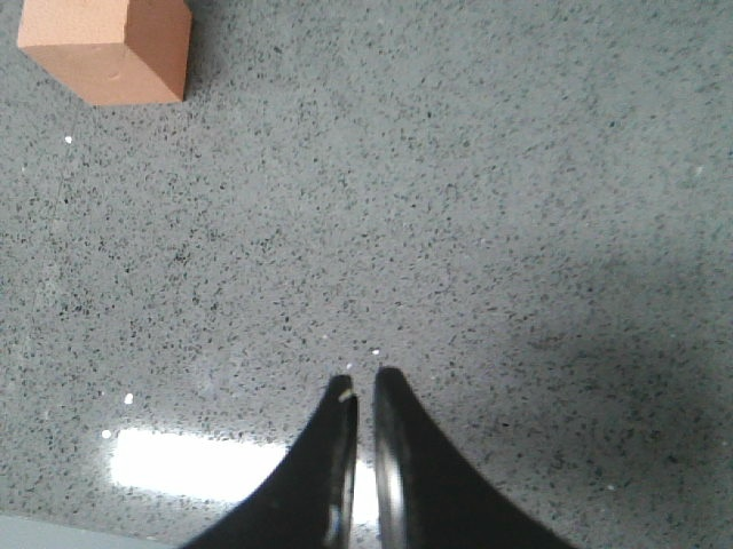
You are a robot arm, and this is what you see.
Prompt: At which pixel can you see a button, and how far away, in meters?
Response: Button not found

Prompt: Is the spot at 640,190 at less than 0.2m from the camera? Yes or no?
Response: No

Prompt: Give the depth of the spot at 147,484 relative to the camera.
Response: 0.291m

